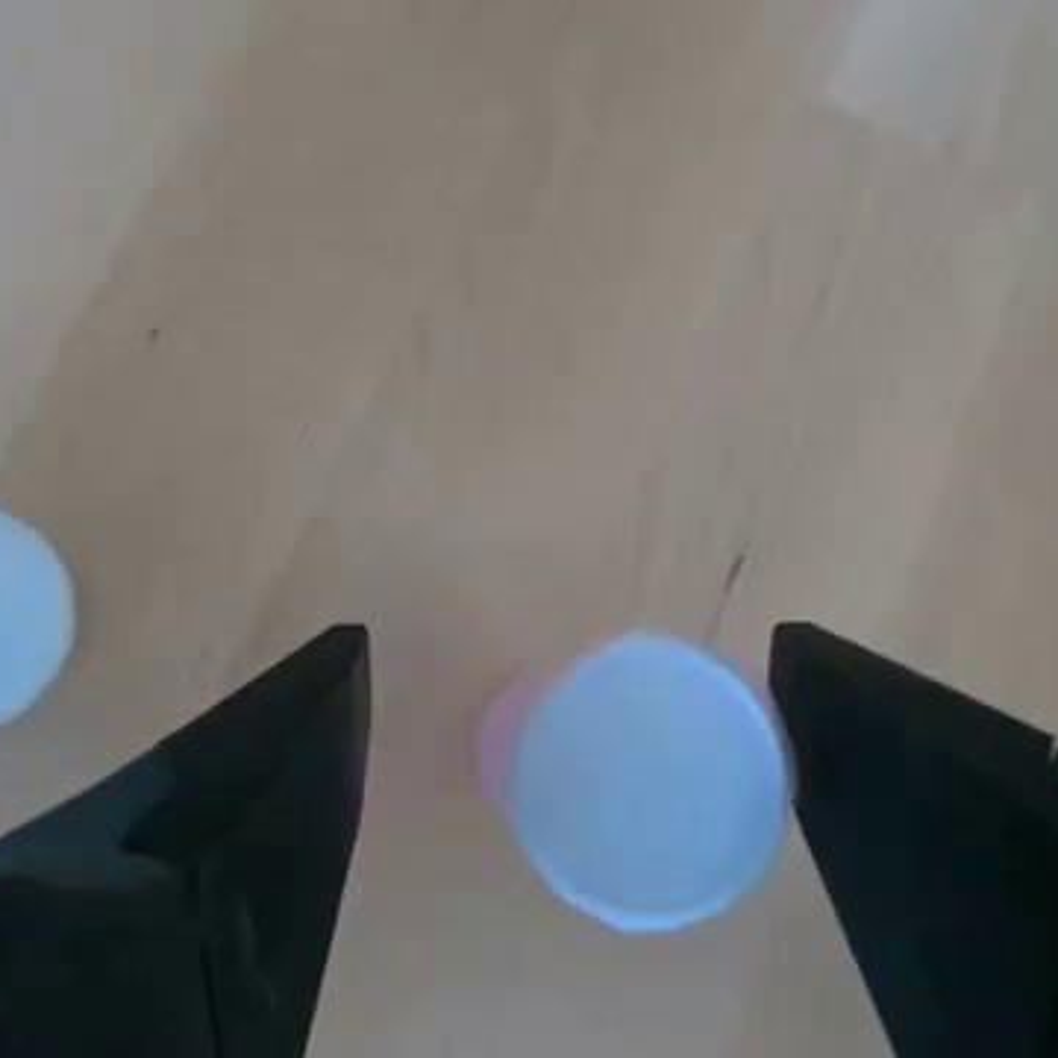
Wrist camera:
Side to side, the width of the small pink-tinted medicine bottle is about 26 mm.
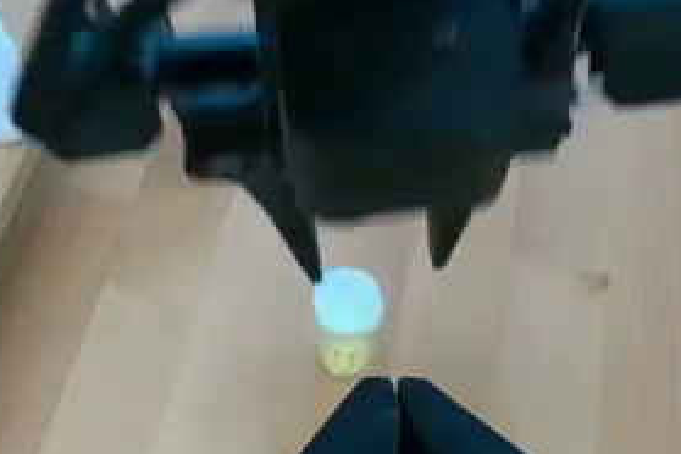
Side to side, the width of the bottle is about 25 mm.
